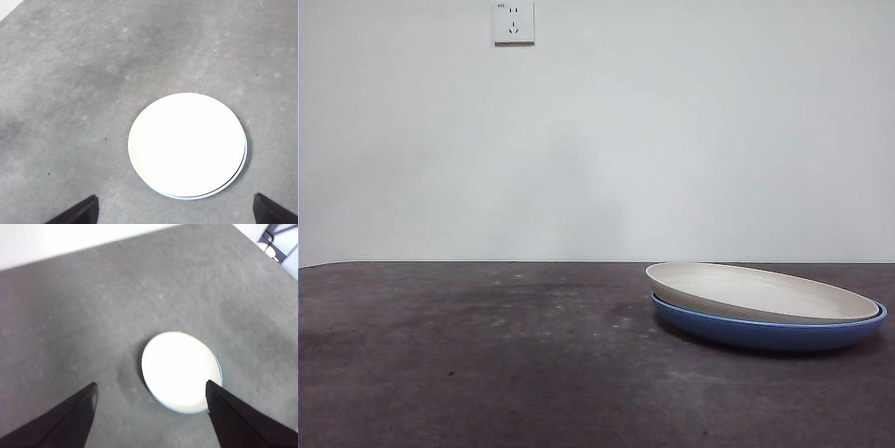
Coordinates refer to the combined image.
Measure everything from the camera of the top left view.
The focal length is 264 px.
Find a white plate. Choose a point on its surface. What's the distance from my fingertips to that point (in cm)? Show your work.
Where the fingertips would meet: pixel (177, 202), depth ≈ 12.3 cm
White plate: pixel (186, 144), depth ≈ 48.8 cm
Forward = object depth - fingertip depth = 48.8 - 12.3 = 36.5 cm
Right of the fingertips ≈ 1.8 cm
Down from the fingertips ≈ -1.9 cm
Distance = √(forward² + right² + down²) = √(36.5² + 1.8² + (-1.9)²) = 36.6 cm
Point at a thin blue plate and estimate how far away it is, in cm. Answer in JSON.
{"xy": [241, 167], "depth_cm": 44.5}
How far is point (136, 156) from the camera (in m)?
0.482
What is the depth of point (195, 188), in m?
0.435
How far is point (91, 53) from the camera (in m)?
0.668
